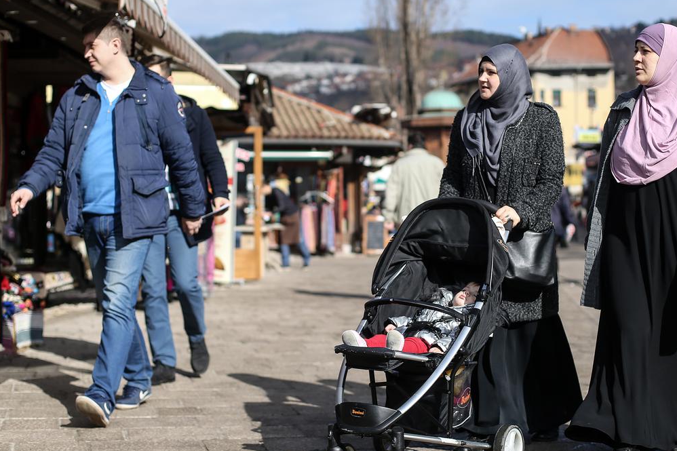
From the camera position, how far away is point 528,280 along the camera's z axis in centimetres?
480

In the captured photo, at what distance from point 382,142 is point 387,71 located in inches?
871

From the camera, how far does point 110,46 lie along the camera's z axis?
5.73 m

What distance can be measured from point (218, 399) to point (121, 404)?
0.65 meters

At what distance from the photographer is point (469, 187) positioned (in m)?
5.18

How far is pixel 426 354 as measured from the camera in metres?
4.29

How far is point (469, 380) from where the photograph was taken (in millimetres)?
4678

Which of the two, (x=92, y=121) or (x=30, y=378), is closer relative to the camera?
(x=92, y=121)

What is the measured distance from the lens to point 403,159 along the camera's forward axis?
10164 mm

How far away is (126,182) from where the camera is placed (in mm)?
5635

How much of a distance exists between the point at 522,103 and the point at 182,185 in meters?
2.10

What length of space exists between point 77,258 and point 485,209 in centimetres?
760

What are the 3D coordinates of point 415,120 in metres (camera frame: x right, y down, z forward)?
(1.52, -2.07, 20.51)

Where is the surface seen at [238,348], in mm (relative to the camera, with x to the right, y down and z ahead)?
(-832, 1028, 8748)

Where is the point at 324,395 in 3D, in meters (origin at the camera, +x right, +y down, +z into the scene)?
(-0.09, 1.07, 6.59)

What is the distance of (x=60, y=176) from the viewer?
5873 millimetres

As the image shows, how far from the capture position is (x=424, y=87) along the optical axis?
4441 centimetres

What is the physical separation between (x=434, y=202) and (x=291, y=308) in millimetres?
7435

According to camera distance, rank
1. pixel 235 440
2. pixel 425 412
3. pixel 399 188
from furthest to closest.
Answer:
pixel 399 188 → pixel 235 440 → pixel 425 412

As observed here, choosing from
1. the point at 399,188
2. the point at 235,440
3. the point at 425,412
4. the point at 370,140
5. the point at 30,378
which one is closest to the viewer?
the point at 425,412

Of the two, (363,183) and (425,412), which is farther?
(363,183)

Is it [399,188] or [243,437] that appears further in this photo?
[399,188]

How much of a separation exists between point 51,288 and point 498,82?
7.17 m
